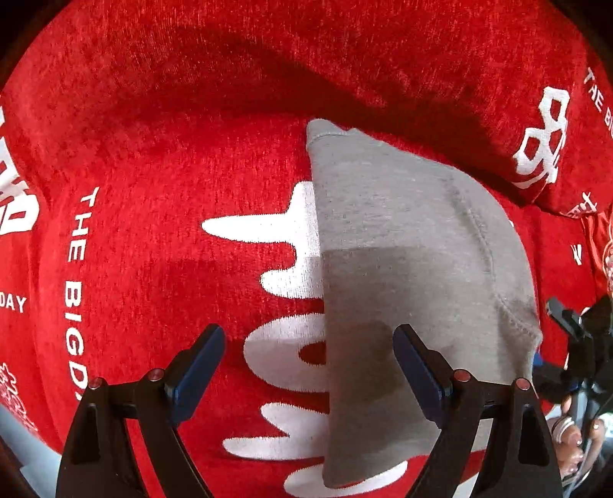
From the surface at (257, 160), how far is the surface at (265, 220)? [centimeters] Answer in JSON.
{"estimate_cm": 6}
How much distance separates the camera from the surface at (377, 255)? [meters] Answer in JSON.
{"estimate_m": 0.16}
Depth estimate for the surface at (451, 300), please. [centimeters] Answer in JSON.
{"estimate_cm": 15}
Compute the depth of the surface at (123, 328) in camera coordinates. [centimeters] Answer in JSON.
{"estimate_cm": 15}
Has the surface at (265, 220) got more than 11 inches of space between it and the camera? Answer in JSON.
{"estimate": false}
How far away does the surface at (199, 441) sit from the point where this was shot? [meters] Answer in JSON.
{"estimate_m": 0.14}
